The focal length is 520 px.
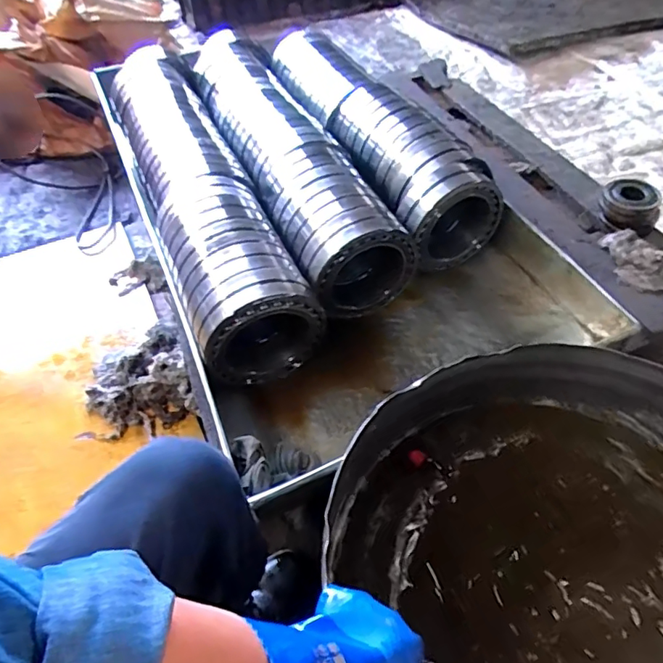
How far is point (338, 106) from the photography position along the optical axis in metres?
1.21

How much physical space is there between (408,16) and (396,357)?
81.25 inches

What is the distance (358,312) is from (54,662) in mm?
769

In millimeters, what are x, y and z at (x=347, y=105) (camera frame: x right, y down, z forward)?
(38, -521, 1193)

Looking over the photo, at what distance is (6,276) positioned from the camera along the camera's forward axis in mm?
1313

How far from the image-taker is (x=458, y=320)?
985 millimetres

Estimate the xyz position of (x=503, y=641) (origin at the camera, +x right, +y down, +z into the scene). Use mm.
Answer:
(180, 324, 541)

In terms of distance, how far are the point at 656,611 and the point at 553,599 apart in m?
0.10

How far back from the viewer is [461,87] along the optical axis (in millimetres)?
1638

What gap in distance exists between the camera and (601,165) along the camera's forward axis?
151.2 cm

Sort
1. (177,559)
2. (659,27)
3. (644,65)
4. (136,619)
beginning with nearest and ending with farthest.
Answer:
(136,619), (177,559), (644,65), (659,27)

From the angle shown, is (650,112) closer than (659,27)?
Yes

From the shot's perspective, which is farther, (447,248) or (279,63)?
(279,63)

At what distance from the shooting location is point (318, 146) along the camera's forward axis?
104.0cm

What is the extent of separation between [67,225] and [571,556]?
1447 mm

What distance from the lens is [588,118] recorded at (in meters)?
1.70

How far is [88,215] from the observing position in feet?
4.77

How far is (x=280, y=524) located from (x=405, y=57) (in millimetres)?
1924

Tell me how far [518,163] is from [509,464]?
3.144 ft

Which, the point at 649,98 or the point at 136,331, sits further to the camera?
the point at 649,98

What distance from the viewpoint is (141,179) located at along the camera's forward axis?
3.722 feet

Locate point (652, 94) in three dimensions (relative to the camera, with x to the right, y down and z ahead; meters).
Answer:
(1.108, -0.818, 1.786)

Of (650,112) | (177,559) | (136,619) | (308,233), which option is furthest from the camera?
(650,112)
